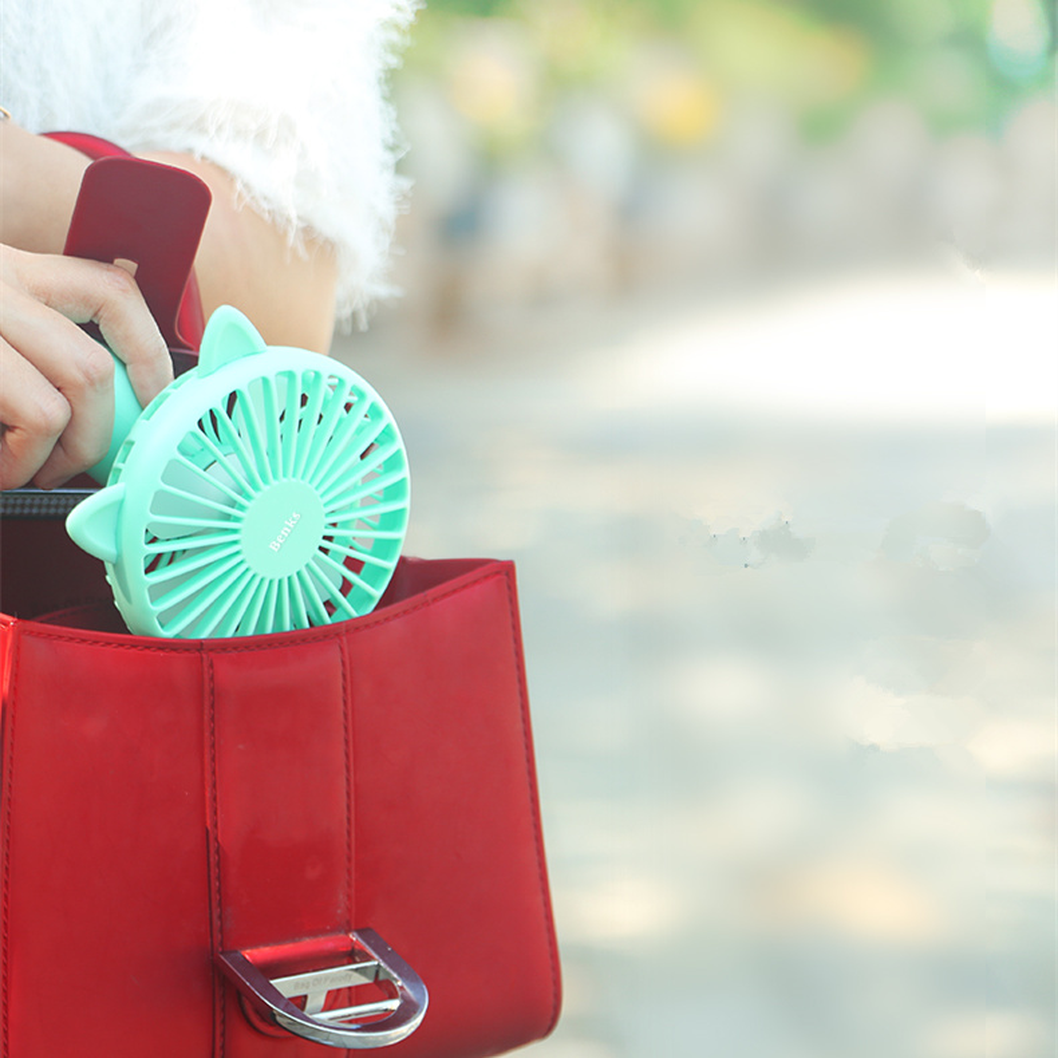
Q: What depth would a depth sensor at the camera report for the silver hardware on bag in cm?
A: The silver hardware on bag sits about 52.4 cm away.
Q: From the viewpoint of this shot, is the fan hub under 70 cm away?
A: Yep
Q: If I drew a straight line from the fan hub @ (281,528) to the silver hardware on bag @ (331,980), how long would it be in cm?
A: I get 13.9 cm.
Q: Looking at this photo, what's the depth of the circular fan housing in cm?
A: Approximately 51.6 cm.
